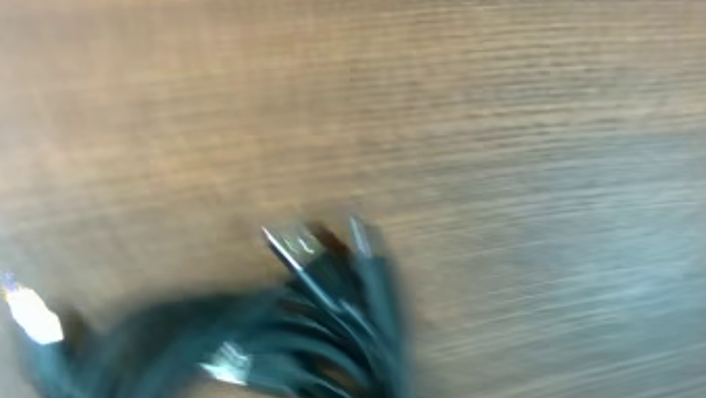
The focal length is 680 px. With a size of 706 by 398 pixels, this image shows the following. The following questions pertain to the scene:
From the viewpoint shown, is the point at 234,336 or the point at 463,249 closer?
the point at 234,336

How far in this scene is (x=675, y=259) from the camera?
24.3cm

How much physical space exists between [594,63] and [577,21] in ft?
0.054

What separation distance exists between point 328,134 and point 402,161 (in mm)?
26

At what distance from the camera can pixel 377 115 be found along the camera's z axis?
0.736ft

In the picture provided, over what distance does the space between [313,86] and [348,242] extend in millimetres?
51

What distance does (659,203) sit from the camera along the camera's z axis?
0.244 m

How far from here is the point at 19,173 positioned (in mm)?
199

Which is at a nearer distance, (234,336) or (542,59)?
(234,336)

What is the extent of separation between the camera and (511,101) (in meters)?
0.236

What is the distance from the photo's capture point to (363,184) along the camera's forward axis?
0.220 meters

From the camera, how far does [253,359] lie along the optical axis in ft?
0.672

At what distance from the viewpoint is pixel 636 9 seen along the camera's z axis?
253 millimetres

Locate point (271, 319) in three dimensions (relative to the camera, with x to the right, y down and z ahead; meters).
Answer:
(-0.024, 0.037, 0.208)

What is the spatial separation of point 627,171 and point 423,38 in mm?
90

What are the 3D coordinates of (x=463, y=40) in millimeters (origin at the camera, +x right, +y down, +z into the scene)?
(39, -54, 235)

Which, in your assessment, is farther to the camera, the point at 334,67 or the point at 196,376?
the point at 334,67

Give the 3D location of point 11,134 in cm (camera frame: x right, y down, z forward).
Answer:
(-9.5, -1.8, 20.0)

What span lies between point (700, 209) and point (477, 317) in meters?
0.102

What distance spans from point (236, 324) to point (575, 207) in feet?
0.406

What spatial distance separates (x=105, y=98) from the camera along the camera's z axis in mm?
206
